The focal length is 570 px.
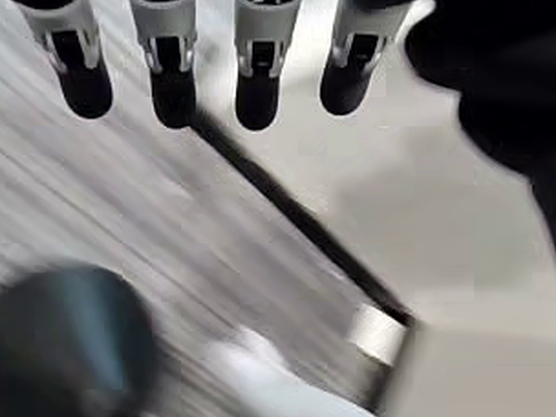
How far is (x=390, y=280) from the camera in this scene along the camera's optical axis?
932 millimetres

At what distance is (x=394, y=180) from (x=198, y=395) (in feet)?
1.25

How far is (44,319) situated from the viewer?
0.61 m

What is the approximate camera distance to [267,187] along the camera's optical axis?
0.82 m

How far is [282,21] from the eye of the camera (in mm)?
199

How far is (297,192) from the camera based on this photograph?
33.57 inches

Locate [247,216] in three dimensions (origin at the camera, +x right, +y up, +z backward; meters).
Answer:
(-0.043, -0.012, -0.804)

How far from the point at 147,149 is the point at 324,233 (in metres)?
0.30

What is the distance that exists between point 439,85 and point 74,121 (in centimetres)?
63.5

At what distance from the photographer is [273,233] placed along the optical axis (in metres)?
0.83

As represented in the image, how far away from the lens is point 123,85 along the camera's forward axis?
2.344 ft

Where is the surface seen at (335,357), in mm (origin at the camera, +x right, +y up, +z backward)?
(89, -233, -881)

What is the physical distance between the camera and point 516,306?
0.81 metres

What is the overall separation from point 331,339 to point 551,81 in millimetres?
825

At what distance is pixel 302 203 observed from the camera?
857 mm

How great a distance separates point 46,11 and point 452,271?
0.75m

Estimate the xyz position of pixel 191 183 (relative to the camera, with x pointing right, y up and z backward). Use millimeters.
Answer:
(-116, 32, -758)

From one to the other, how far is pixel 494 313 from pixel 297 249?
0.31 meters
